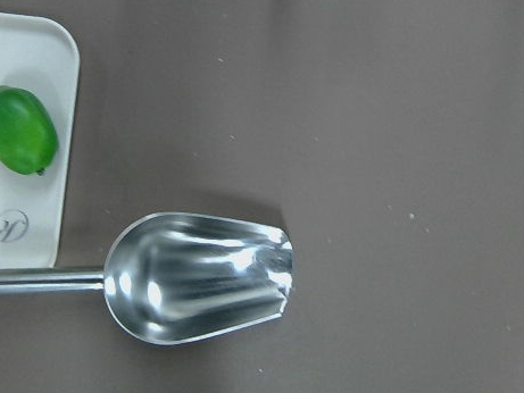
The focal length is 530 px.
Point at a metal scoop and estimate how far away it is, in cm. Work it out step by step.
Location: (186, 277)
Opposite edges: (131, 225), (131, 334)
Apparent size = 334 - 225 = 109 px
Actual size ≈ 8.0 cm
Depth = focal length · actual size / apparent size = 530 · 8.0 / 109 = 38.9 cm
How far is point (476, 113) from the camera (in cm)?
43.7
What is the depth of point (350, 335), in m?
0.431
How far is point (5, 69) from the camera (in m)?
0.435
